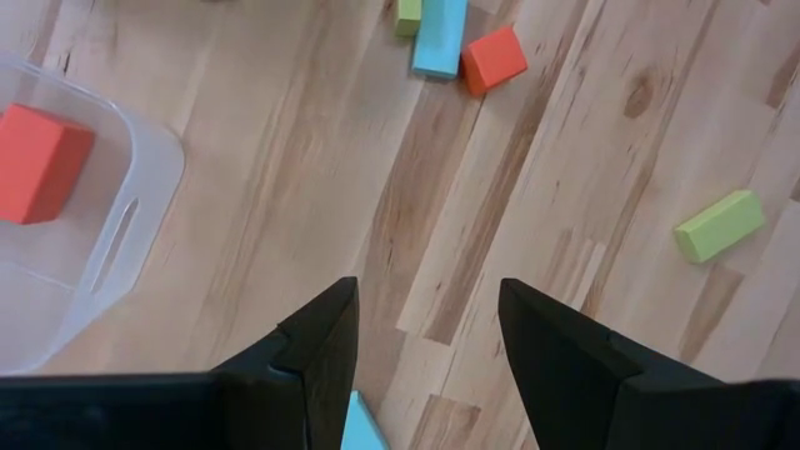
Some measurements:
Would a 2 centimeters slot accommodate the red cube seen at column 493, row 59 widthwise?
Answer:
Nope.
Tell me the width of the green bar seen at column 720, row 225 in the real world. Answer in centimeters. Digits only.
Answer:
3.3
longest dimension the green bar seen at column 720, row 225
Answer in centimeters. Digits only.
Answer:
6.7
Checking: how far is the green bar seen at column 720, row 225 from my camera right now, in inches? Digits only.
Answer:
12.0
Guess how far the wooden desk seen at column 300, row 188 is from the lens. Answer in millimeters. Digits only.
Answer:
275
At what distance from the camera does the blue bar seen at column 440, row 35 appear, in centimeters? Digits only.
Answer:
26.1
